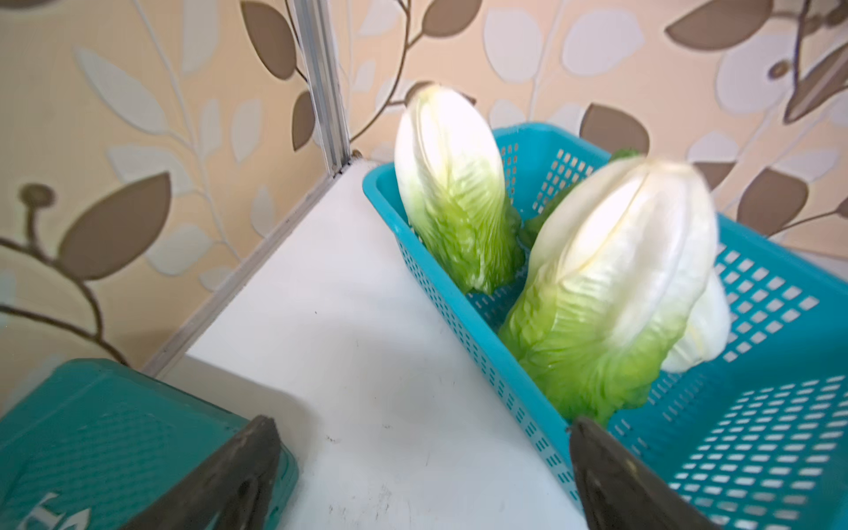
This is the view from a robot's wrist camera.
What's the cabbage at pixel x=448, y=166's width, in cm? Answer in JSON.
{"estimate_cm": 9.4}
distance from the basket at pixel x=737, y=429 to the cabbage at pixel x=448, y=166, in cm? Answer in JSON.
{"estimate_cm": 28.1}
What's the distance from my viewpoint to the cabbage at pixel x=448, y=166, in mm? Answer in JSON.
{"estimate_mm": 250}
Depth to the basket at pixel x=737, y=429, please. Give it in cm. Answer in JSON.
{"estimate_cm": 21.2}
